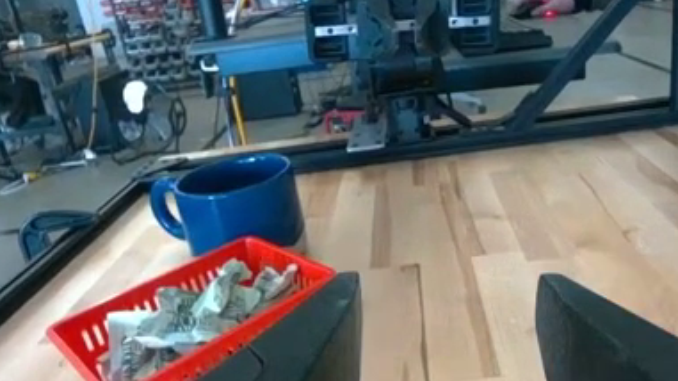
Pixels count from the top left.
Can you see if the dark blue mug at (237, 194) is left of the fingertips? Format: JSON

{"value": true}

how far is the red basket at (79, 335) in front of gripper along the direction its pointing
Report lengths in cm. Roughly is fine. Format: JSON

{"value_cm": 21}

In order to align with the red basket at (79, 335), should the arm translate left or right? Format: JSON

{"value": "left"}

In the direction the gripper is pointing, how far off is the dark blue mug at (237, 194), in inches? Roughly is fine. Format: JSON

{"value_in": 12}

